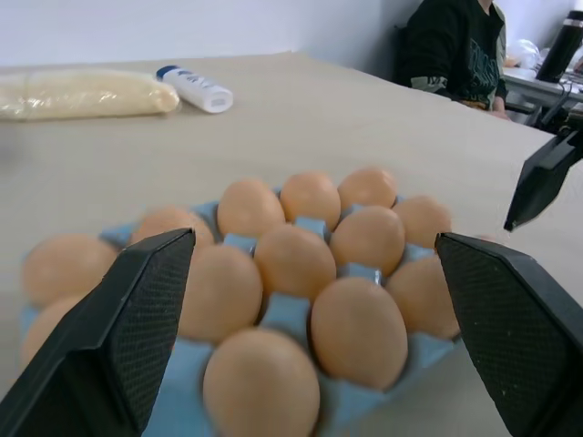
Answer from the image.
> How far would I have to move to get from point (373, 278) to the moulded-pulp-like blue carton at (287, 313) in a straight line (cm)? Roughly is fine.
approx. 5 centimeters
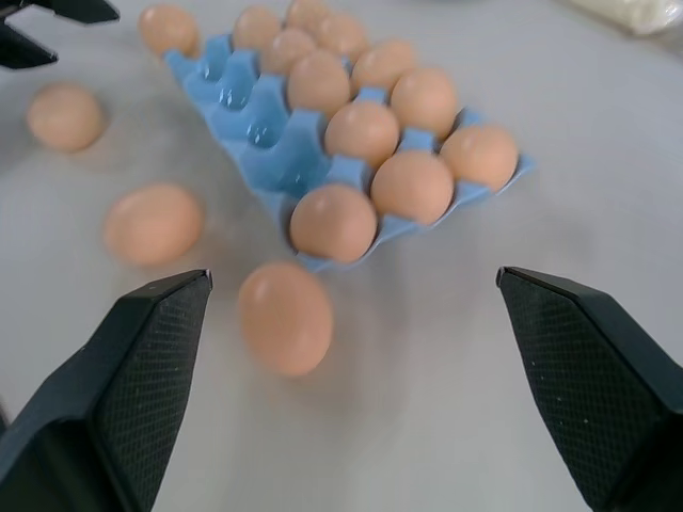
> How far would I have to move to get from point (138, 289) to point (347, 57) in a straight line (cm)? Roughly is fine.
approx. 24 centimeters
